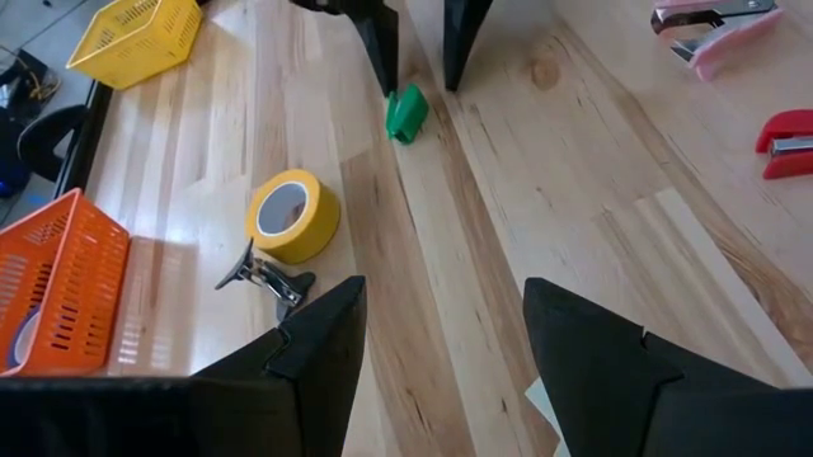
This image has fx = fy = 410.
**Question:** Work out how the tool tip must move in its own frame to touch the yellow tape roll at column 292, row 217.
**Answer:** 8.9 cm to the left, 2.9 cm down and 16.5 cm forward

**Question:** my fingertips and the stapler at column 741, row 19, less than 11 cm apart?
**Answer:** no

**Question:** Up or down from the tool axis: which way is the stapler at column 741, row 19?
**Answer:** up

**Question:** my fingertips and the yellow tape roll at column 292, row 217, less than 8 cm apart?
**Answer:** no

